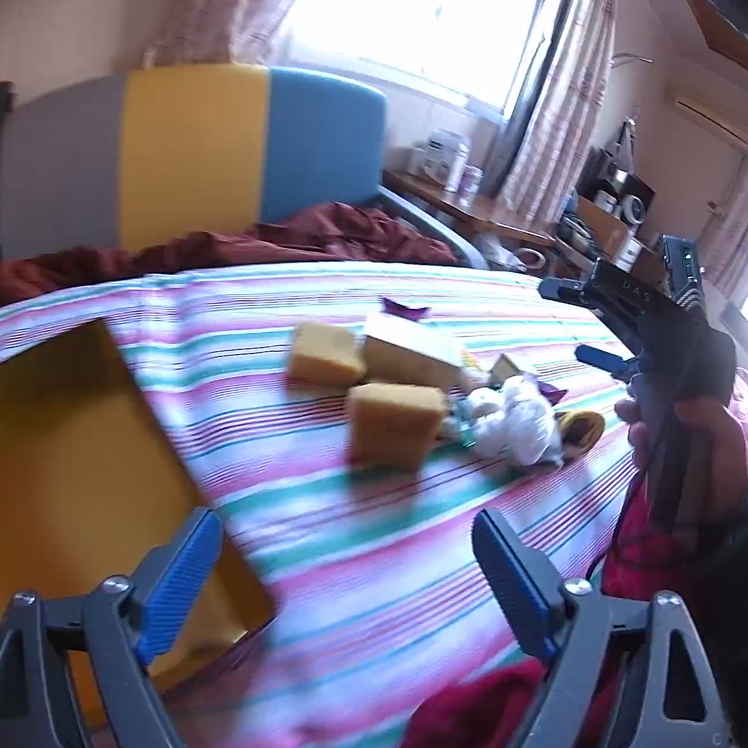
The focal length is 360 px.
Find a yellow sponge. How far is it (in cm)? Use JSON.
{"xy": [394, 419], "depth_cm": 24.1}
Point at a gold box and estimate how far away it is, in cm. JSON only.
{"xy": [46, 475], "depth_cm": 20.0}
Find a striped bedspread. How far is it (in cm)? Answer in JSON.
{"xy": [387, 609], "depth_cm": 20.0}
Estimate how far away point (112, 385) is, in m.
0.267
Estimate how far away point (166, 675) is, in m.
0.144
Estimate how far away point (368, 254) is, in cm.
68.3
